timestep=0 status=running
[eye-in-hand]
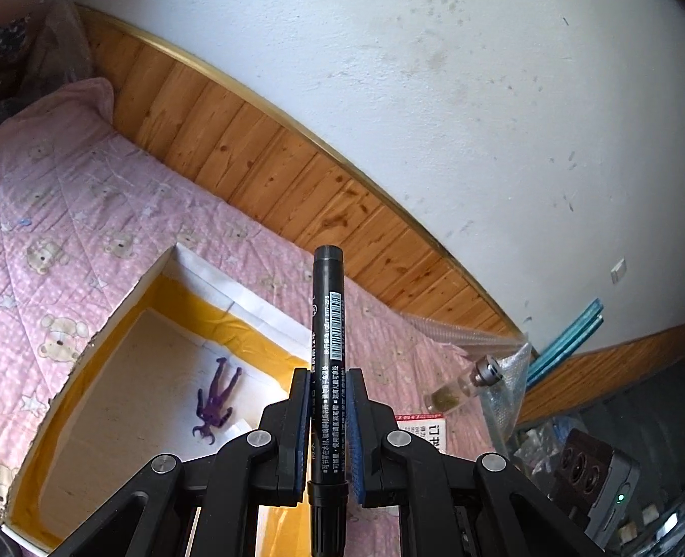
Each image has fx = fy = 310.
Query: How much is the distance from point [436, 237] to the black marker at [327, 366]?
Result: Around 0.695m
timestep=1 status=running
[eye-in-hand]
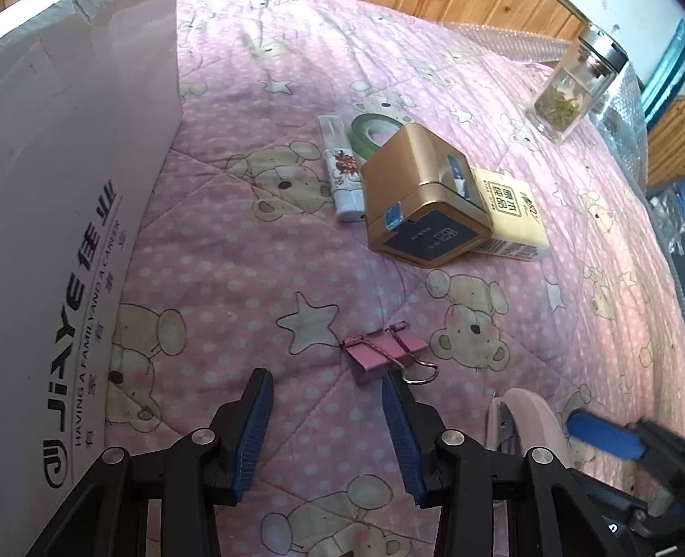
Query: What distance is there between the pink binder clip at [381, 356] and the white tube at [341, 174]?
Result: Around 0.100m
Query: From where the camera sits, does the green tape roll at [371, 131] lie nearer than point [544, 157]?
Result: Yes
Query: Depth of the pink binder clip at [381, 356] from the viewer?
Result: Around 0.131m
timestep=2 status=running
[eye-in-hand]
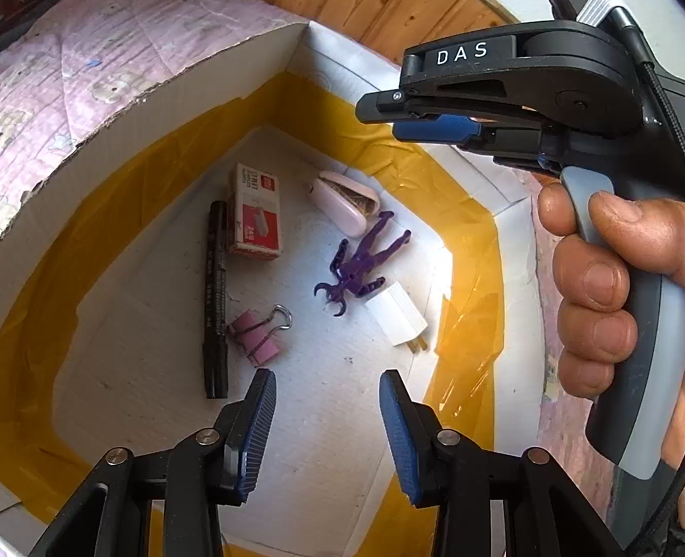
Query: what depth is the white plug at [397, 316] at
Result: Around 0.226m
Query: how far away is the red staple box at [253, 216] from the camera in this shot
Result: Around 0.202m
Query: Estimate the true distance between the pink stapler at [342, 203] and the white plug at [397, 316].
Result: Around 0.097m
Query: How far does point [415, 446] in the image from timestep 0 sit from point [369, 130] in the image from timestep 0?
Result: Around 0.622m
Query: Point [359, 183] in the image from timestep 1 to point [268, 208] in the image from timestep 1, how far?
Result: Around 0.051m
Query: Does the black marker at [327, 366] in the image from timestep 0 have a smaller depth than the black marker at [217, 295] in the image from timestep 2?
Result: Yes
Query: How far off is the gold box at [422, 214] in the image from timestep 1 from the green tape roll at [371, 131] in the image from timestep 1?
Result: Around 0.106m
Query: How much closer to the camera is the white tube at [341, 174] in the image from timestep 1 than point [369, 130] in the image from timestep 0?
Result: 0.421m
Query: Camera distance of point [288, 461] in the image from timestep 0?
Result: Around 0.070m
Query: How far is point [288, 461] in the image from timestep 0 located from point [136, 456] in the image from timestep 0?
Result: Around 0.264m
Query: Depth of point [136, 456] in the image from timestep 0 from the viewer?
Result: Around 0.216m
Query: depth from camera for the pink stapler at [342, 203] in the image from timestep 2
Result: Around 0.242m
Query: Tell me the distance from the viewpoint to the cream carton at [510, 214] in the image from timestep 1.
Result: Around 0.169m
